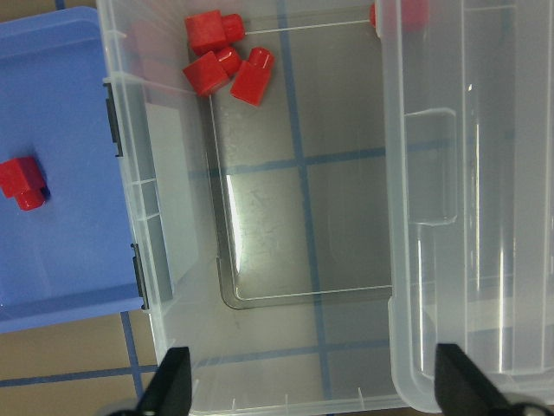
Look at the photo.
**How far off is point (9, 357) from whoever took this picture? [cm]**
about 49.4 centimeters

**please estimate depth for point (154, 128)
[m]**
about 0.322 meters

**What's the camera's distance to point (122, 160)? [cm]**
about 29.4 centimeters

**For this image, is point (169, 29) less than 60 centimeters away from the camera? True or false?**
true

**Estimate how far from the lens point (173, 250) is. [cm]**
about 33.9 centimeters

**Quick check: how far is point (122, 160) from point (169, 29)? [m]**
about 0.153 meters

